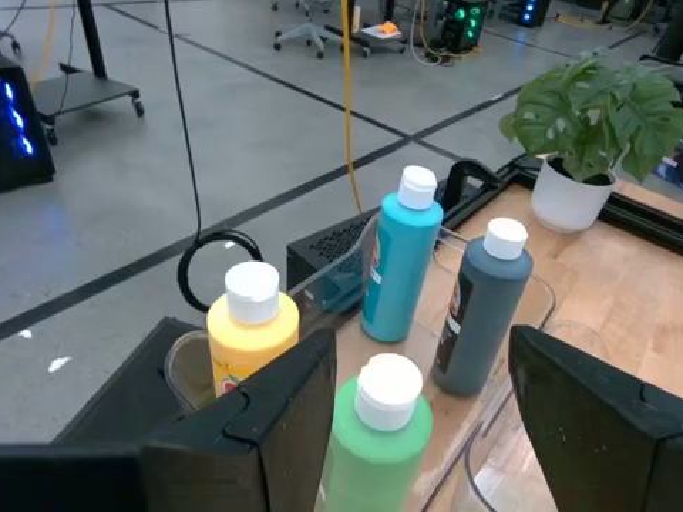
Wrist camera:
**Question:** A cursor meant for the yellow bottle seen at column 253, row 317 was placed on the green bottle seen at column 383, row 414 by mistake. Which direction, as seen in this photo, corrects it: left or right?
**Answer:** left

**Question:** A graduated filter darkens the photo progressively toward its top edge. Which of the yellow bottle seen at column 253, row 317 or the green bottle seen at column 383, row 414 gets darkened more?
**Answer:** the yellow bottle

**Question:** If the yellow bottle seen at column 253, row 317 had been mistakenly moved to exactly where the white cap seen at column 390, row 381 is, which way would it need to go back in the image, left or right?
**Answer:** left

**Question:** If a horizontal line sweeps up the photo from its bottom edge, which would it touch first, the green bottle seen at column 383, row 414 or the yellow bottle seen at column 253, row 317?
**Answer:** the green bottle

